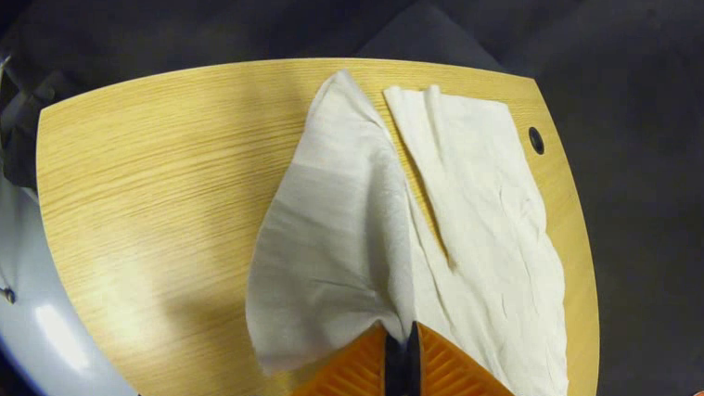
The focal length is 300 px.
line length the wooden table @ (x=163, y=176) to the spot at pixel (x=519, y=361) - 46.8cm
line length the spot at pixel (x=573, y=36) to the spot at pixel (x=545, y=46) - 7.2cm
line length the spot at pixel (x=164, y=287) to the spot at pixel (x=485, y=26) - 68.7cm
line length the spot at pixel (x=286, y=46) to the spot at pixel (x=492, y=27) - 44.6cm
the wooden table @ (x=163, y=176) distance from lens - 18.9cm
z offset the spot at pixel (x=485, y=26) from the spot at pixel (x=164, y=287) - 29.9cm
